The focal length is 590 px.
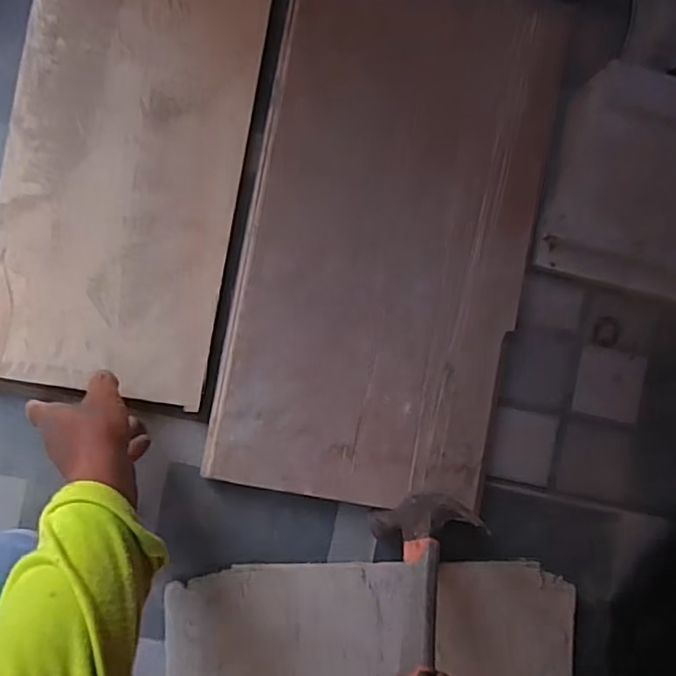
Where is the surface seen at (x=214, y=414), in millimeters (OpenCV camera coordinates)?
(-117, 73, 547)

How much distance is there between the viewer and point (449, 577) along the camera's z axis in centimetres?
54.9

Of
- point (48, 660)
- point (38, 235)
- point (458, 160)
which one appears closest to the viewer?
point (48, 660)

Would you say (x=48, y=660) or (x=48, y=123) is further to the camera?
(x=48, y=123)

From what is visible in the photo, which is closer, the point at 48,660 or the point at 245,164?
the point at 48,660

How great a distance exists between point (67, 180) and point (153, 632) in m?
0.425

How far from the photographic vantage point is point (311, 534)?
548mm

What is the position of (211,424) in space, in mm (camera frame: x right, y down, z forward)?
(-119, 82, 547)

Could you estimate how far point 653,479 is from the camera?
590 mm

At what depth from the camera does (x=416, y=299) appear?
58.5cm

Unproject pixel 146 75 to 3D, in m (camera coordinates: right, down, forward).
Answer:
(-0.177, -0.239, 0.562)

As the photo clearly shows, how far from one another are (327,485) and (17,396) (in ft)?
0.986

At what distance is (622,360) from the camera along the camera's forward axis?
0.615m

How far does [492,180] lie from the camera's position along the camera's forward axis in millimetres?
595

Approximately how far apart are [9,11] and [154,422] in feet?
1.320

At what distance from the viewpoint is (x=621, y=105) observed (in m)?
0.555

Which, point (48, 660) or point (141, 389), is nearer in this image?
point (48, 660)

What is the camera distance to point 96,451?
41.5 centimetres

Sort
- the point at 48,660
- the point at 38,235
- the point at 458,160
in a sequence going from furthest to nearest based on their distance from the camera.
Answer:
the point at 458,160 > the point at 38,235 > the point at 48,660

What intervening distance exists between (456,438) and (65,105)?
1.564 feet

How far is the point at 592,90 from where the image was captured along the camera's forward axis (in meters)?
0.558

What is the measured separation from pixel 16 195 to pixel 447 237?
15.80 inches

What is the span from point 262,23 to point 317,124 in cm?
11.2
